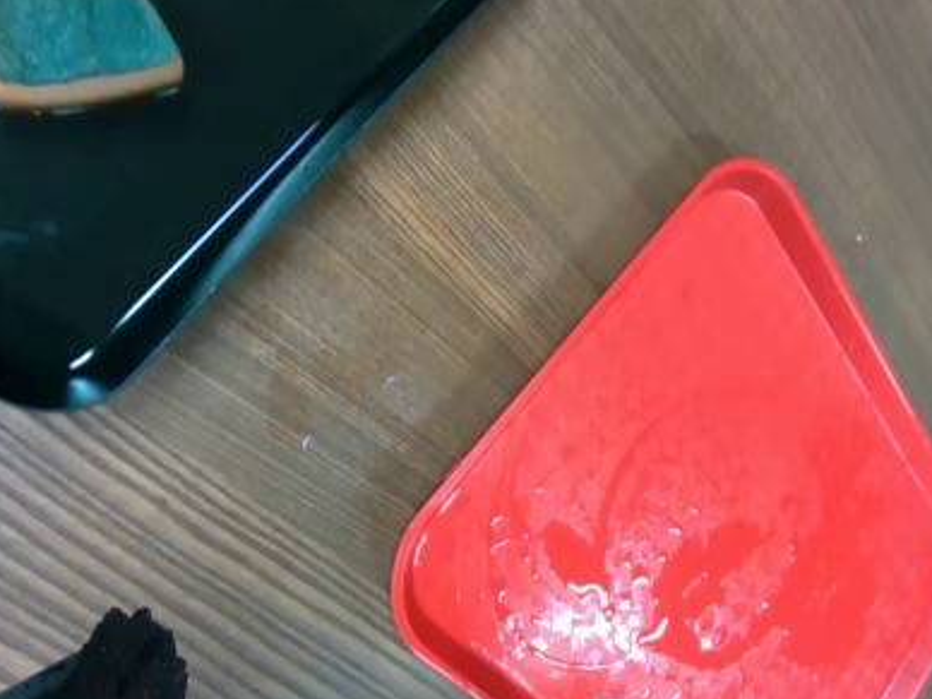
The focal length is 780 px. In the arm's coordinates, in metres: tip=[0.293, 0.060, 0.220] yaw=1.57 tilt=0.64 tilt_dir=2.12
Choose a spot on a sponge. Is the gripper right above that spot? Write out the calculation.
Sponge: at (63, 39)
Where the gripper would land: (232, 397)
Gap right in the picture ~ -0.046 m
Gap up in the picture ~ 0.113 m
Picture right, in the arm's axes = (cos(yaw), sin(yaw)) = (cos(1.57), sin(1.57)) = (0.001, 1.000)
Picture up, in the arm's axes = (-sin(yaw), cos(yaw)) = (-1.000, 0.001)
Move = gap right * picture right + gap up * picture up = -0.046 * (0.001, 1.000) + 0.113 * (-1.000, 0.001) = (-0.113, -0.046) m
Goal = tip + move = (0.293, 0.060) + (-0.113, -0.046) = (0.180, 0.014) m
Distance to move = sqrt((-0.113)**2 + (-0.046)**2) = 0.122 m
Lined up (within 0.02 m)? 0.122 >= 0.02, so no
